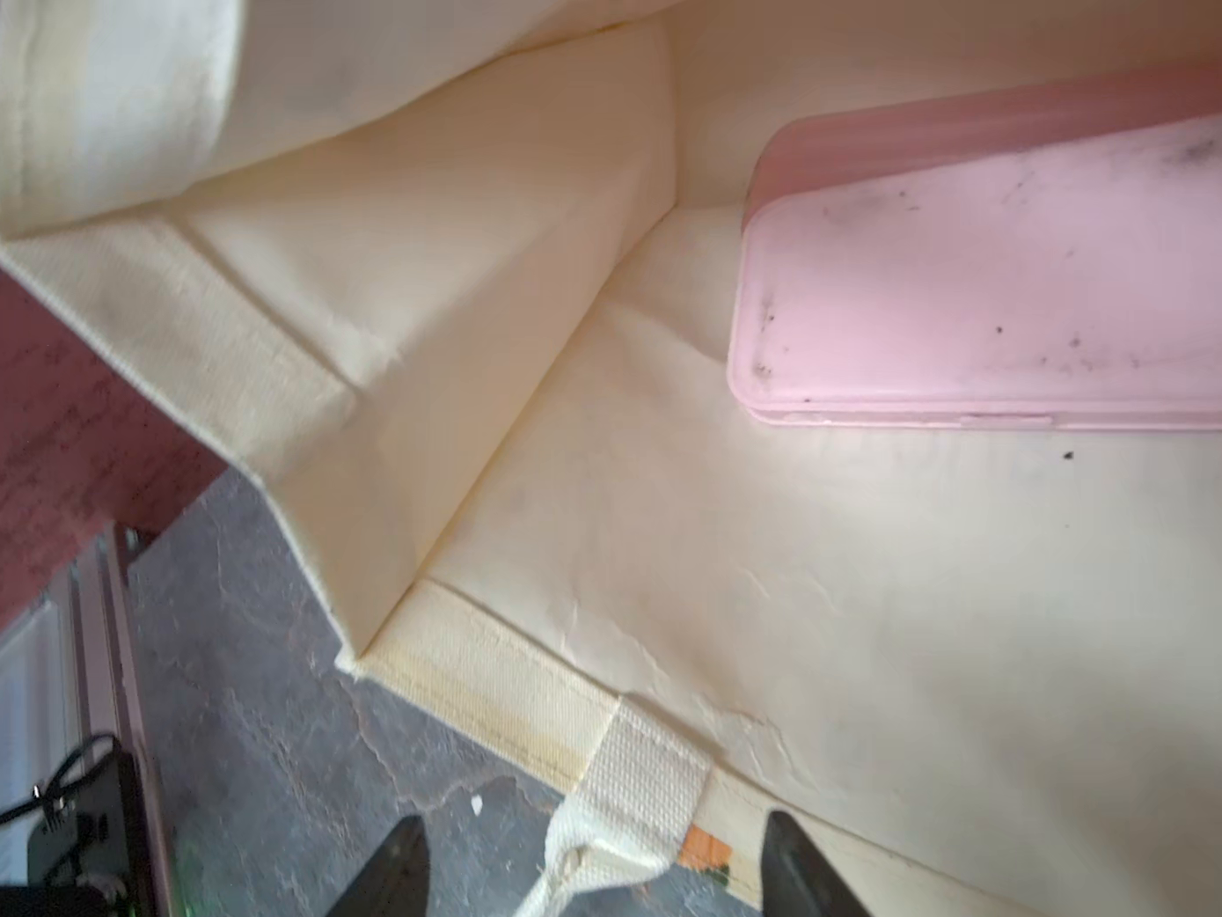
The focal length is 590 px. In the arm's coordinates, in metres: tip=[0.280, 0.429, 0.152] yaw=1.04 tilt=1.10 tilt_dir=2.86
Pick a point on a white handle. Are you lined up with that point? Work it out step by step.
White handle: pixel (645, 778)
Where the gripper would land if lowered vertically: (757, 898)
Offset right in the image ≈ -0.023 m
Offset up in the image ≈ 0.029 m
Image right, in the arm's axes = (cos(yaw), sin(yaw)) = (cos(1.04), sin(1.04)) = (0.506, 0.862)
Image up, in the arm's axes = (-sin(yaw), cos(yaw)) = (-0.862, 0.506)
Move = offset right · image right + offset up · image up = -0.023 · (0.506, 0.862) + 0.029 · (-0.862, 0.506) = (-0.037, -0.005) m
New position = tip + move = (0.280, 0.429) + (-0.037, -0.005) = (0.243, 0.424) m
Length of the move = √((-0.037)² + (-0.005)²) = 0.037 m
Lined up (within 0.02 m)? 0.037 ≥ 0.02, so no
